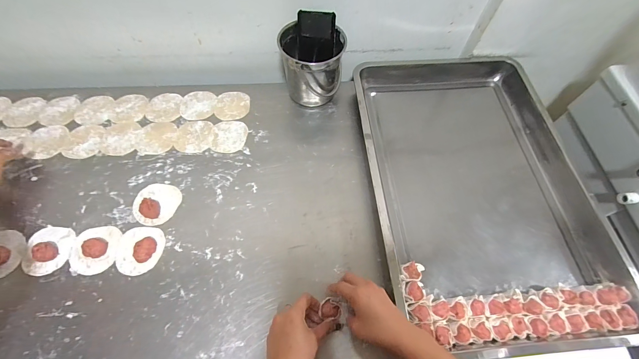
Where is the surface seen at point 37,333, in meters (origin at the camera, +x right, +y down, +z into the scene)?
(-0.432, 0.236, 0.447)

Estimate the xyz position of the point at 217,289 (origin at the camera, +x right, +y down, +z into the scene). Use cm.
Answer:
(-16.9, 18.2, 48.2)

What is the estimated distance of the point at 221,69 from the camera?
2.296 ft

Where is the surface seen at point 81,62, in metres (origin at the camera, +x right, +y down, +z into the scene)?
(-0.558, -0.273, 0.683)

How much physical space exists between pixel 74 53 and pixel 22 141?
22.9cm

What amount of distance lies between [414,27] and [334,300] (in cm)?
59.7

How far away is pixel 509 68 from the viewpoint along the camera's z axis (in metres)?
0.682

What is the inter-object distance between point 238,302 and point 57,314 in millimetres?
280

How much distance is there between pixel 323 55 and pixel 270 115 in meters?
0.182

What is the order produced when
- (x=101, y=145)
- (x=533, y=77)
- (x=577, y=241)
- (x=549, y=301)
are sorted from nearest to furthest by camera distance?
(x=549, y=301), (x=577, y=241), (x=101, y=145), (x=533, y=77)

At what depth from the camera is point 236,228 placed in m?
0.529

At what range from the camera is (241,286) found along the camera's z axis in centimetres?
48.4

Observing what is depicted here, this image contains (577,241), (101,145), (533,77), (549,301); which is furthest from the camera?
(533,77)

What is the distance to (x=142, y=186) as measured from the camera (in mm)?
563

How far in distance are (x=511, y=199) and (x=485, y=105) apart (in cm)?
24.7

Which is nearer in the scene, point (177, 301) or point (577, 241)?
point (177, 301)

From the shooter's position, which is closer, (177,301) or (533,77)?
(177,301)

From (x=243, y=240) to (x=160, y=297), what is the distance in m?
0.155

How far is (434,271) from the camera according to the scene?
50.2 cm

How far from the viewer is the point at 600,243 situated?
49.6cm

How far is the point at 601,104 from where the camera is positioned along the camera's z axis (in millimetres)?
651

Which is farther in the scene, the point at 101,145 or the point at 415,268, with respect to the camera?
the point at 101,145

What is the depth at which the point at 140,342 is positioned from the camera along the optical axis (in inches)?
17.50
